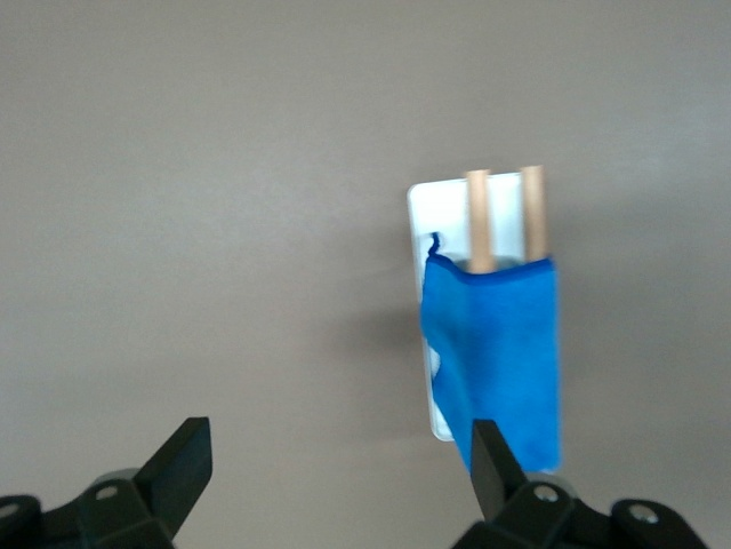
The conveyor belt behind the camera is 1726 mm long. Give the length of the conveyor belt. 1726 mm
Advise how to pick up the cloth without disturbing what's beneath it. Pinch a loose edge of the cloth gently and lift it slowly straight up.
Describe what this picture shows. Two black gripper fingers reach toward a blue cloth partly covering a white tray-like object and two light wooden sticks on a plain grey surface.
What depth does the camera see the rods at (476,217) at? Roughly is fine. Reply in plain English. Estimated at 27 centimetres.
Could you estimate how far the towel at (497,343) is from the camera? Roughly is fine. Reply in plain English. Depth: 29 centimetres.
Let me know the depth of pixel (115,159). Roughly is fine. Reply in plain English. It's 41 centimetres away.
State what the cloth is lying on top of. The blue cloth is draped over a white tray-like object and the lower part of two wooden sticks.
